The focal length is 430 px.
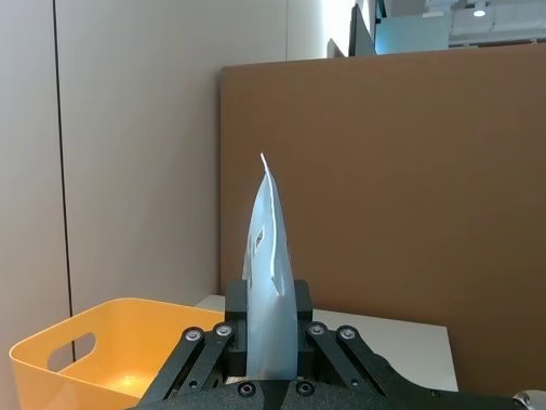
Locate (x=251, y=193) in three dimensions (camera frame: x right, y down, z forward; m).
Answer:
(-0.048, -0.026, 0.936)

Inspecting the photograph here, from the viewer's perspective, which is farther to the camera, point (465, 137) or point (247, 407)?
point (465, 137)

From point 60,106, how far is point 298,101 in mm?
486

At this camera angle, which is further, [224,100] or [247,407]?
[224,100]

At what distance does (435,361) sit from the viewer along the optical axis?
0.70m

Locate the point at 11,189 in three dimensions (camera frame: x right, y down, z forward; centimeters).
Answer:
(-29.6, -1.7, 46.5)

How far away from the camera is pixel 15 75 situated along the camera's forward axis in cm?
46.2

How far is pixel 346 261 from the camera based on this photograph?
2.901 feet

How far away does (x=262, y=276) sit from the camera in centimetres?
15.9

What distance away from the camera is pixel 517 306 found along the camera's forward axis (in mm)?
791

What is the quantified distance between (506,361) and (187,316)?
0.62 m

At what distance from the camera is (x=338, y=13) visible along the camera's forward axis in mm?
2197

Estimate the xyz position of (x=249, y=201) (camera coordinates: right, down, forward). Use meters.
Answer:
(-0.053, -0.007, 0.940)

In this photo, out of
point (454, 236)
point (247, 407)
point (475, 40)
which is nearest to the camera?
point (247, 407)

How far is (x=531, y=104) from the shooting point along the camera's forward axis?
0.75 metres

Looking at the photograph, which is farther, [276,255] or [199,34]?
[199,34]

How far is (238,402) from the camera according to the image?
13.4cm

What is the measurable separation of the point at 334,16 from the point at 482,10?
206.4cm

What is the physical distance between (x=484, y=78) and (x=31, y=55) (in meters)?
0.71

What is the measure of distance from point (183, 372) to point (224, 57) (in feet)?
2.97

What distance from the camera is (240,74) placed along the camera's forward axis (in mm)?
914

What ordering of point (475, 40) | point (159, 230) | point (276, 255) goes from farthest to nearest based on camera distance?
point (475, 40) > point (159, 230) > point (276, 255)

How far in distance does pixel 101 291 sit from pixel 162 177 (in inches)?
9.13
